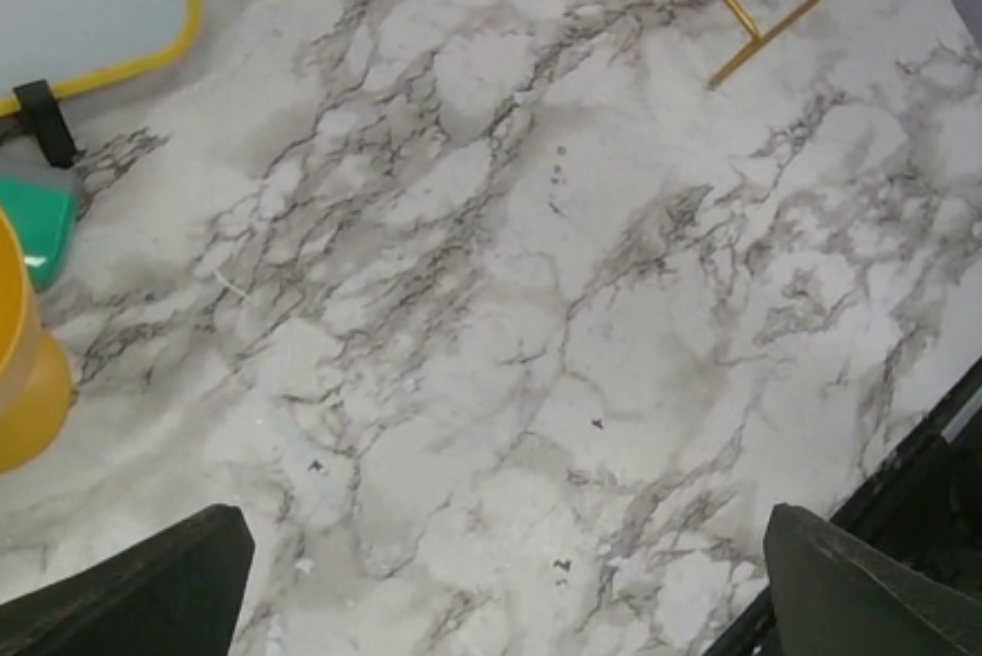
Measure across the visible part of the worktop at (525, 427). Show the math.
True size ≈ 40.9 cm
Edge pixels: (159, 81), (730, 621)
Apparent size = sqrt((730 - 159)^2 + (621 - 81)^2) = 786 px
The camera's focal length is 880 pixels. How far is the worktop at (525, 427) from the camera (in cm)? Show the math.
Depth = focal length * true size / apparent size = 880 * 40.9 / 786 = 45.8 cm
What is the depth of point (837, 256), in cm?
57.4
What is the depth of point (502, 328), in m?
0.47
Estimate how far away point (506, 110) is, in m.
0.49
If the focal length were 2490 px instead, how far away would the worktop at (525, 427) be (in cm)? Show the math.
Depth = focal length * true size / apparent size = 2490 * 40.9 / 786 = 129.6 cm
